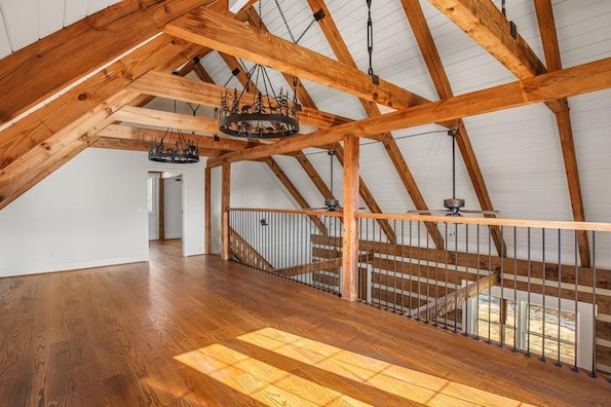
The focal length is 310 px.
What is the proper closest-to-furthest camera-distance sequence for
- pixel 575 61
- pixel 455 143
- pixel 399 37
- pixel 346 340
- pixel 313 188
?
1. pixel 346 340
2. pixel 575 61
3. pixel 399 37
4. pixel 455 143
5. pixel 313 188

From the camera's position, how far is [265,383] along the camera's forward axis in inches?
80.2

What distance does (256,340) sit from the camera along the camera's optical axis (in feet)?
8.80

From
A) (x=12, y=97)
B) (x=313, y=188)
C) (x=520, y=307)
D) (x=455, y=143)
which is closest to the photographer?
(x=12, y=97)

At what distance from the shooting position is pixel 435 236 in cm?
634

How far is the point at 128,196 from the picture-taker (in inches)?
246

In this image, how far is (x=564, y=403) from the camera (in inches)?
73.0

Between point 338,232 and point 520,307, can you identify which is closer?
point 520,307

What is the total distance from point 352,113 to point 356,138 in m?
1.38

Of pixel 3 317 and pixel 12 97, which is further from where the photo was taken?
pixel 3 317

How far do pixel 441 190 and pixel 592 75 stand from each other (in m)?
3.28

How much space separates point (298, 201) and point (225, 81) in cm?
389

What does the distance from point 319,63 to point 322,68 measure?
0.05 meters

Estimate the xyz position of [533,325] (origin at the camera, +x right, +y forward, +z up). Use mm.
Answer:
(4625, 6214, -2475)

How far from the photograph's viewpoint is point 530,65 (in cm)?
262

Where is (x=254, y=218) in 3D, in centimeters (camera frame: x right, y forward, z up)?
(-140, 825, -41)

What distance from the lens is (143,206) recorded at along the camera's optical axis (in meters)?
6.41

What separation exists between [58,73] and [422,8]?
359 cm

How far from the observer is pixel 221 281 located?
4.74 m

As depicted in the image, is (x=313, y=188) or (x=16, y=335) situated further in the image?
(x=313, y=188)

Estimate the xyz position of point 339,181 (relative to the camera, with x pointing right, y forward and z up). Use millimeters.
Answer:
(811, 7369, 526)

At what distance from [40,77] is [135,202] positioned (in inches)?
232

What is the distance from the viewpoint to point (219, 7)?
2.78 metres
